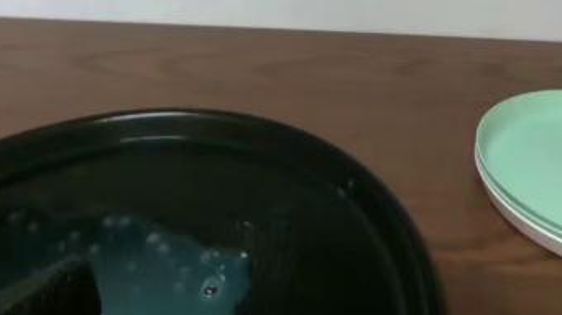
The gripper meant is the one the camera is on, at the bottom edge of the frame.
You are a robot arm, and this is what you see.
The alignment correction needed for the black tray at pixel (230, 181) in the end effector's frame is 8.8 cm left and 13.4 cm down.
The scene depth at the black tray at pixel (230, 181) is 38.0 cm.
